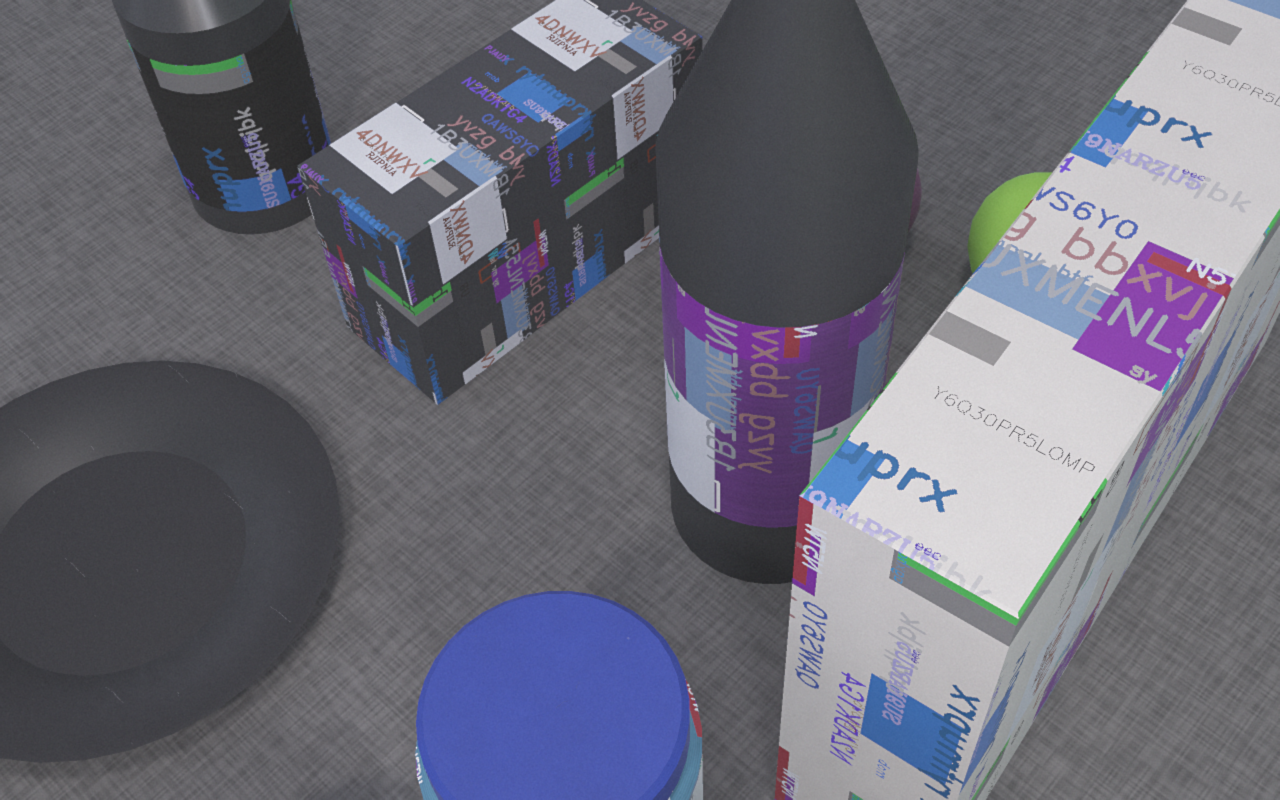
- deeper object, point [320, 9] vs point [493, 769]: point [320, 9]
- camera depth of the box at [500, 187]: 0.56 metres
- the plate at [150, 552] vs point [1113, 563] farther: the plate at [150, 552]
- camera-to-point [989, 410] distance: 0.36 metres
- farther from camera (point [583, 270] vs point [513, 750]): point [583, 270]
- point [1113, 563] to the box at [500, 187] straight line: 0.26 metres
